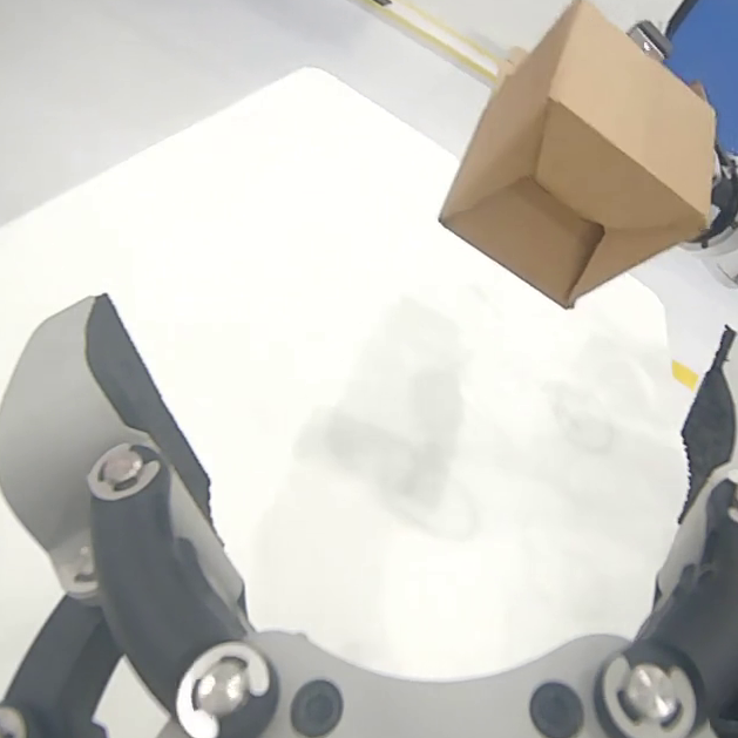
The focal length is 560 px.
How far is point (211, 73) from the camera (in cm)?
179.6
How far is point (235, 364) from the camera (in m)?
0.391
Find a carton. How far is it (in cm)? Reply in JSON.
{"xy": [587, 160], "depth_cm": 20.9}
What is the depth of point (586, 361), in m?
0.607
